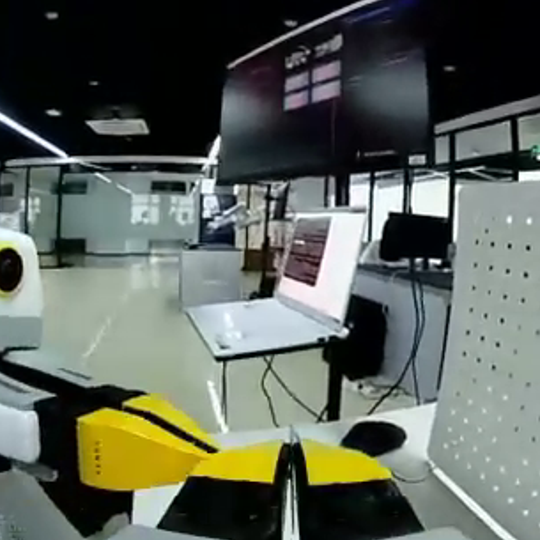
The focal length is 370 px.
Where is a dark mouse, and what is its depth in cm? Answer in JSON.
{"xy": [376, 439], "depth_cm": 49.5}
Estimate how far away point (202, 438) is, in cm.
12.6
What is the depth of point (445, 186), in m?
4.35
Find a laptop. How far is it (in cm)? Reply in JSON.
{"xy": [305, 316], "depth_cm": 82.3}
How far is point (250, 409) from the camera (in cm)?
217.2
